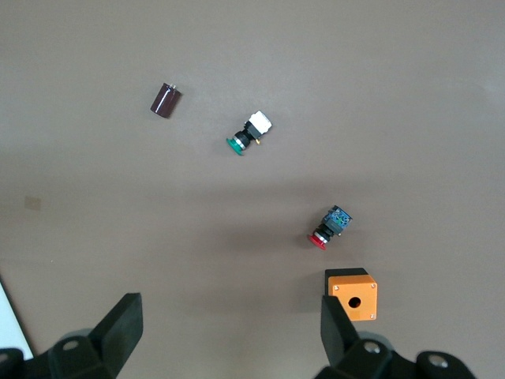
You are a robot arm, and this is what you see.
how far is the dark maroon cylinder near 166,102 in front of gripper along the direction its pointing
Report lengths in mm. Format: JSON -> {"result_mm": 367}
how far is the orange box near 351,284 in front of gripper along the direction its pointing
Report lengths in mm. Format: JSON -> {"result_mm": 348}
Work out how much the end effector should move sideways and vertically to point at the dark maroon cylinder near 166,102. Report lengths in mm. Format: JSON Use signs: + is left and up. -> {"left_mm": 133, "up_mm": 166}
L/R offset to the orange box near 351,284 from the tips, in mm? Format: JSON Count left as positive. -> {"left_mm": -183}
